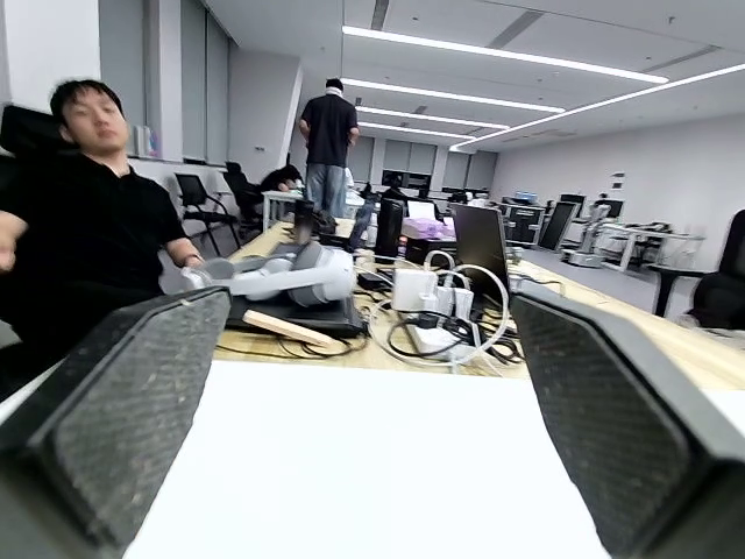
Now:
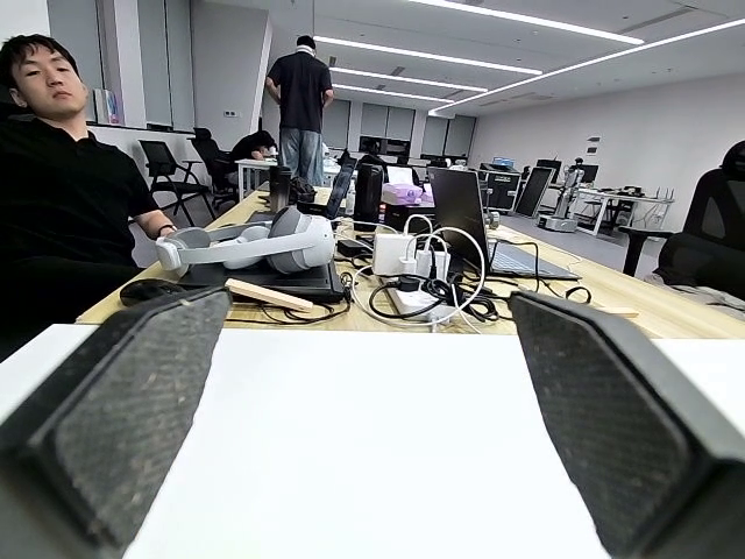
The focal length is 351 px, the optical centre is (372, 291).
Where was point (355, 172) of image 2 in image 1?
[377, 205]
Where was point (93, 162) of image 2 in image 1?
[132, 196]
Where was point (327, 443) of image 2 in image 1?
[339, 492]
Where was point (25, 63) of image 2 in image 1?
[75, 104]
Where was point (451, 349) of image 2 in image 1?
[471, 392]
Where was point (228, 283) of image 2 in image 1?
[247, 314]
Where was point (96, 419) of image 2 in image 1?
on the gripper
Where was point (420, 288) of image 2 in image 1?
[440, 326]
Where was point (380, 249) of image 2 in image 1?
[399, 285]
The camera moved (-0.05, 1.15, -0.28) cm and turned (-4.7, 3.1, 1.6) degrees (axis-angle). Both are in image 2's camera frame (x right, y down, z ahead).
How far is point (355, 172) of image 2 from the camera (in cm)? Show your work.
In image 1: (377, 205)
Lens distortion: small
With the camera's turn undone = (377, 205) rotated by (4.7, -3.1, -1.6) degrees = (355, 174)
Disparity in y = 174 - 172 = 2 px, too small to triangulate
Depth: about 121.4 cm
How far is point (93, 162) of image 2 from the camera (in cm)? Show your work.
In image 1: (132, 196)
Lens distortion: small
With the camera's turn undone = (132, 196) rotated by (4.7, -3.1, -1.6) degrees = (93, 167)
Disparity in y = 167 - 162 = 5 px, too small to triangulate
Depth: about 101.3 cm
